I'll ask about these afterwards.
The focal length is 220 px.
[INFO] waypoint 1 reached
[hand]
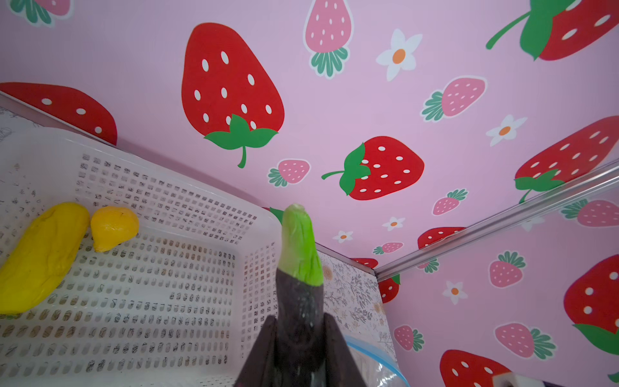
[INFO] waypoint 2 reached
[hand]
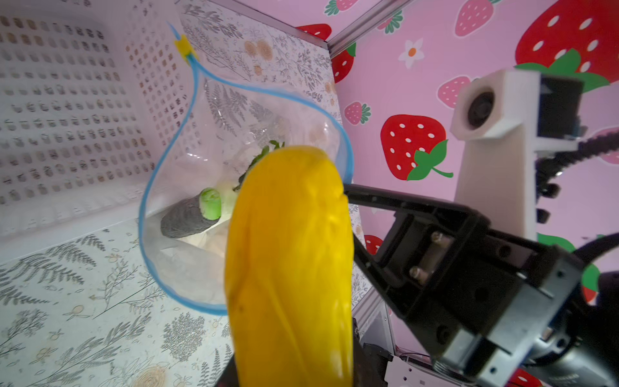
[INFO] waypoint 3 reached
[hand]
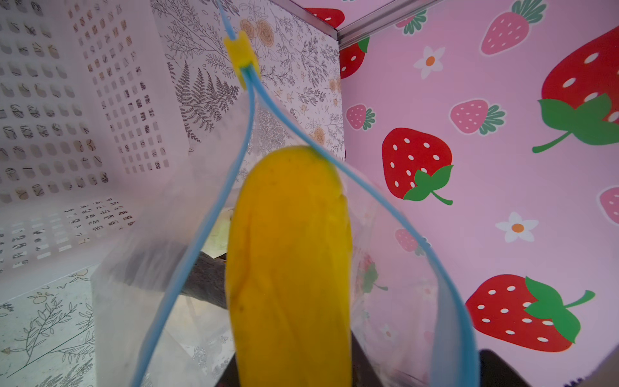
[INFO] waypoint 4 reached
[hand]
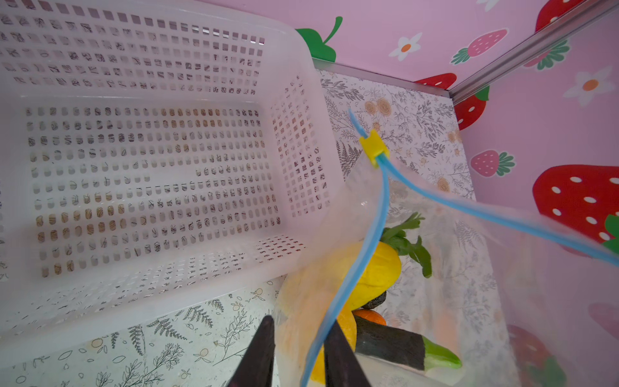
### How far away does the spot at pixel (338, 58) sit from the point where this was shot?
About 44.6 cm.

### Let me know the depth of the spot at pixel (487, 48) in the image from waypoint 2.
Maybe 47.0 cm.

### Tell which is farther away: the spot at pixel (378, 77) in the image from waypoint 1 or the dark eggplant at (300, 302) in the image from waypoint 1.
The spot at pixel (378, 77) in the image from waypoint 1, by depth.

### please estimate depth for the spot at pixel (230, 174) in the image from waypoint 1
47.1 cm from the camera.

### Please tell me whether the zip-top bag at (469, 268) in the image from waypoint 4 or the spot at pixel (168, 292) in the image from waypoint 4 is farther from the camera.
The zip-top bag at (469, 268) in the image from waypoint 4 is further away.

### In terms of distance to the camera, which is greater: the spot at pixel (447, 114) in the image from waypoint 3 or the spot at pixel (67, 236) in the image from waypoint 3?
The spot at pixel (447, 114) in the image from waypoint 3.

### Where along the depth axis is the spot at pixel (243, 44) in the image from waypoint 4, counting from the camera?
Roughly 26.0 cm from the viewpoint.

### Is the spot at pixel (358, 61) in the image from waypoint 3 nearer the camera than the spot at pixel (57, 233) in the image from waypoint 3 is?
No

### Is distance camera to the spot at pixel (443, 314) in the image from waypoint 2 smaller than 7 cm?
No

